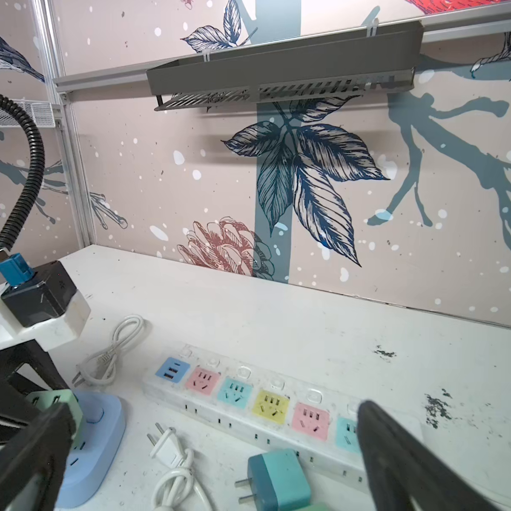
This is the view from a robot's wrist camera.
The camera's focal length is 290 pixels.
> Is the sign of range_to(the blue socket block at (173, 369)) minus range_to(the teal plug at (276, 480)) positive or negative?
Positive
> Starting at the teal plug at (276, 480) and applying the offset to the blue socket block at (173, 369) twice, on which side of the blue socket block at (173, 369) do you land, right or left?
Left
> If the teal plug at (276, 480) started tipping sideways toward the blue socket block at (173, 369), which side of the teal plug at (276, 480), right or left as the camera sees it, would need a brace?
Left
